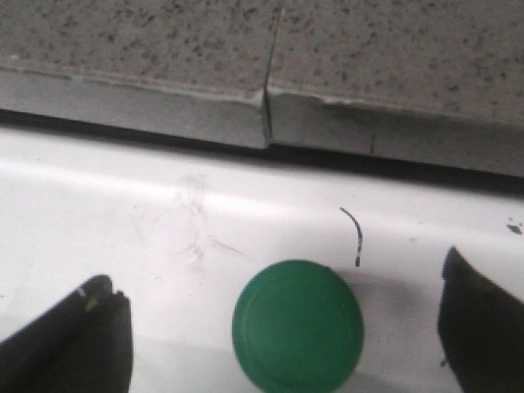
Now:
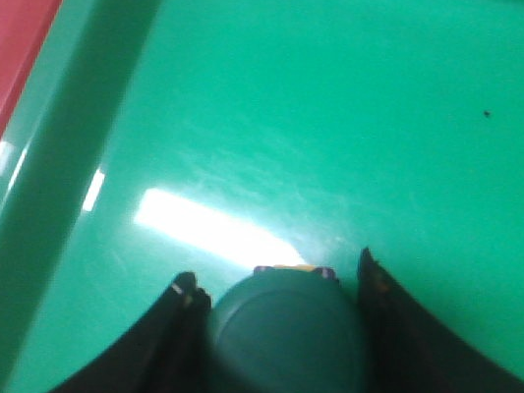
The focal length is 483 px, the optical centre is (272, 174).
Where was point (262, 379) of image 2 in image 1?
moved
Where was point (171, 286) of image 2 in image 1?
on the gripper
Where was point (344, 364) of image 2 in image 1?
on the gripper
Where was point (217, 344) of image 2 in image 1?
on the gripper
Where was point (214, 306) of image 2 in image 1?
on the gripper
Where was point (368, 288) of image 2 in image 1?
on the gripper
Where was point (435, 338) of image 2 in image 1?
on the gripper
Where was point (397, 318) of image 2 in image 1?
on the gripper
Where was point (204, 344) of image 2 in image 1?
on the gripper
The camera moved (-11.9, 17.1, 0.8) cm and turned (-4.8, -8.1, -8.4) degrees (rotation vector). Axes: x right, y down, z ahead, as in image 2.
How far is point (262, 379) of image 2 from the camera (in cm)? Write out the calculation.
Match in image 1: it moved, so can't triangulate
Depth by eye ~ 8.9 cm
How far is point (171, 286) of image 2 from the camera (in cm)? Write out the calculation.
Match in image 1: it moves with the camera, so can't triangulate
Depth by eye ~ 9.9 cm
